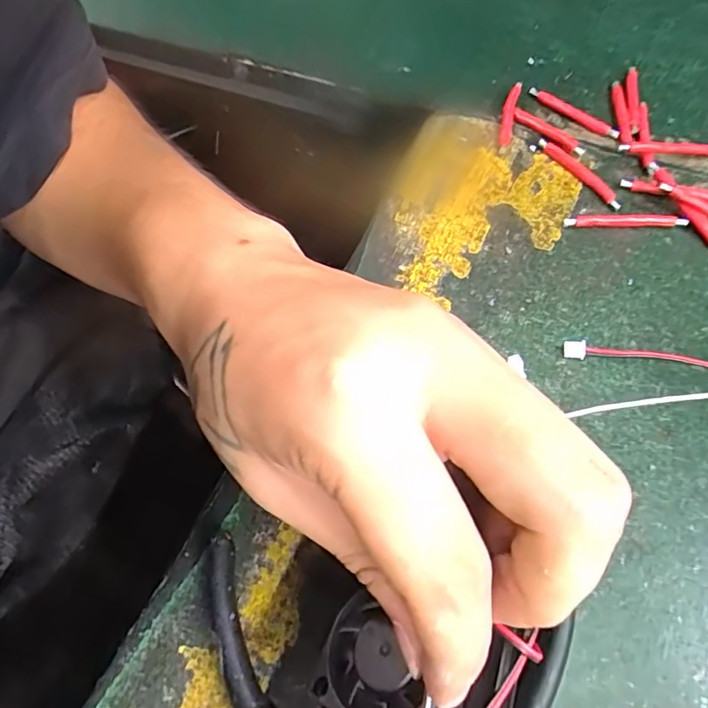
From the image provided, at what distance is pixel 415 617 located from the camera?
0.11 m

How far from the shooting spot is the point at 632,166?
0.29 metres

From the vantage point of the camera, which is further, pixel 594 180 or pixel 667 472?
pixel 594 180

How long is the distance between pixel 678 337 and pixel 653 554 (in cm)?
9.9

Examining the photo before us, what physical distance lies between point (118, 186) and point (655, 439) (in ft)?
0.79

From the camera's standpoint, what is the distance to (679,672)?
0.18m

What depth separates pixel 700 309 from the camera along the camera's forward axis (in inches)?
9.67

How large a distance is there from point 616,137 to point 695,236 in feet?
0.25

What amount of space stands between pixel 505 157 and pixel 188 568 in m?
0.26

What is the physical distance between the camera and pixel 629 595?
19.4cm

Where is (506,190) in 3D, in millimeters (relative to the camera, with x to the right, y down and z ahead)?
(83, -89, 287)

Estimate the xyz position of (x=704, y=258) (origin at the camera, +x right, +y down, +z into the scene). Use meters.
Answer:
(0.171, -0.047, 0.259)

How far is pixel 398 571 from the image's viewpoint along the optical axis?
0.11 meters

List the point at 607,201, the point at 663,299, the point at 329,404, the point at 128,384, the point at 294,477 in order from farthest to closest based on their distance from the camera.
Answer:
the point at 128,384, the point at 607,201, the point at 663,299, the point at 294,477, the point at 329,404

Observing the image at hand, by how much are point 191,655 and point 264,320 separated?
0.14 metres

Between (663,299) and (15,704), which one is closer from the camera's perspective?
(663,299)

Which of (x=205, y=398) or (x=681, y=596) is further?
(x=681, y=596)

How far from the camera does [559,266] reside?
10.38 inches

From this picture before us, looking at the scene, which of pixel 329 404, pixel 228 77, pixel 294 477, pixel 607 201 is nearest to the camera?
pixel 329 404

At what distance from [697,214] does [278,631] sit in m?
0.27

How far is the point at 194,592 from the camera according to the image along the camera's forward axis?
7.94 inches

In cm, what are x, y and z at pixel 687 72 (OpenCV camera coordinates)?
(20.7, -17.5, 32.9)

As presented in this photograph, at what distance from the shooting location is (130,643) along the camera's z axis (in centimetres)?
19.5
